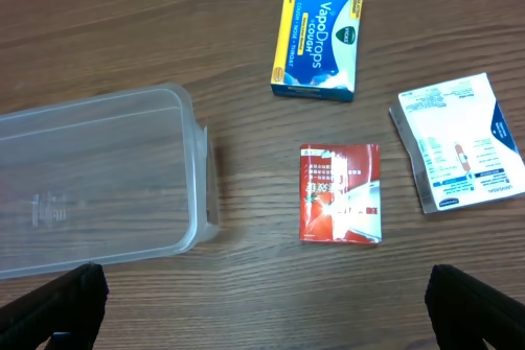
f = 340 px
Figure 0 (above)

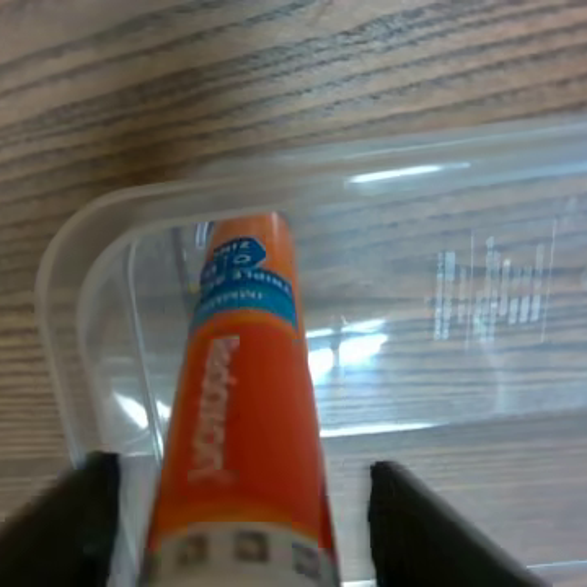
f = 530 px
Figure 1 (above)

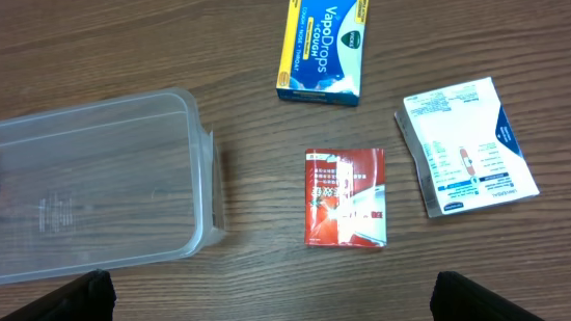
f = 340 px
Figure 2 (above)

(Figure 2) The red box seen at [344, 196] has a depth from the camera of 29.7cm.
